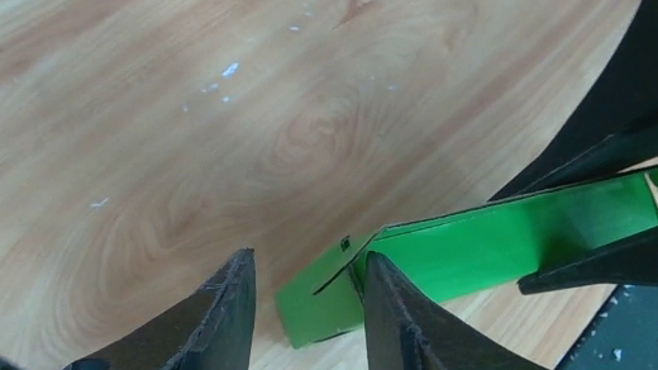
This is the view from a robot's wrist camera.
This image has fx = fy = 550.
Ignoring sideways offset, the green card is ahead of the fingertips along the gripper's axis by one centimetre.
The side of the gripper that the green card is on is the right.
